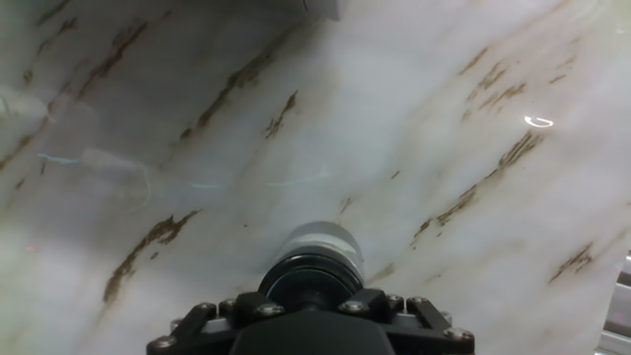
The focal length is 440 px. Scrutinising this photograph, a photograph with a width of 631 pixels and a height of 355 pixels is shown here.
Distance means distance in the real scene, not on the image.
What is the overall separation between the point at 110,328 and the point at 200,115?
0.192 meters

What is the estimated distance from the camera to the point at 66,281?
373mm

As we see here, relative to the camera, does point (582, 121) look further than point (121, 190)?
No

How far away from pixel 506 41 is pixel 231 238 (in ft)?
0.866

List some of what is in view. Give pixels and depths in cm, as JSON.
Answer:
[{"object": "dark lid", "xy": [311, 279], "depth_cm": 24.7}]

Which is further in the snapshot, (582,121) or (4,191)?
(4,191)

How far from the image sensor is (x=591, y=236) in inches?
13.49

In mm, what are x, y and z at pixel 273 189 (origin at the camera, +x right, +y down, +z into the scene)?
(-36, 13, 359)

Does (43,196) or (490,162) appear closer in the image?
(490,162)

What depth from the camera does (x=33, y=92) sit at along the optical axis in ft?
1.207

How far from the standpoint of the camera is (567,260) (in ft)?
1.131

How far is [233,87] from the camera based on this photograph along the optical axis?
14.07 inches

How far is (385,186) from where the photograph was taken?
352mm

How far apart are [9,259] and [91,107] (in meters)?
0.146

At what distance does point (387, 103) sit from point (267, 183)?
0.115m

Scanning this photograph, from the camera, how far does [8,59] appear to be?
368 mm

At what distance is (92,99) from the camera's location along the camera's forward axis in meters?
0.365

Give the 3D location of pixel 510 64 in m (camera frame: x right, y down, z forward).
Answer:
(0.146, -0.083, 0.342)
